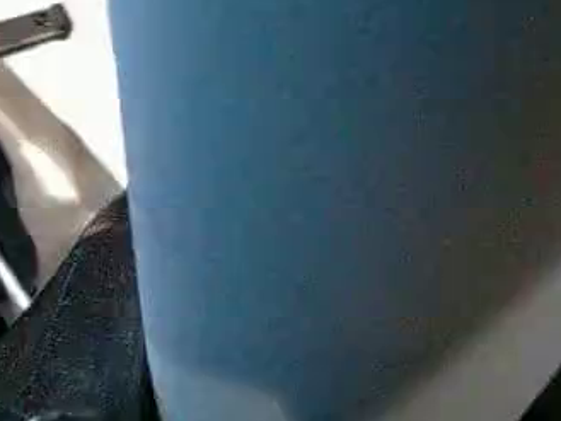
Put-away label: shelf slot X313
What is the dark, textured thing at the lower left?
It looks like dark fabric, possibly denim clothing.

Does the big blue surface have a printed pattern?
No, it looks plain, with only shading and shadow across it.

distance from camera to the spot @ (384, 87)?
About 46 millimetres

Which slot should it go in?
Slot X313

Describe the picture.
A blurry close-up shows a large blue surface filling most of the view, with dark fabric and a brightly lit background on the left.

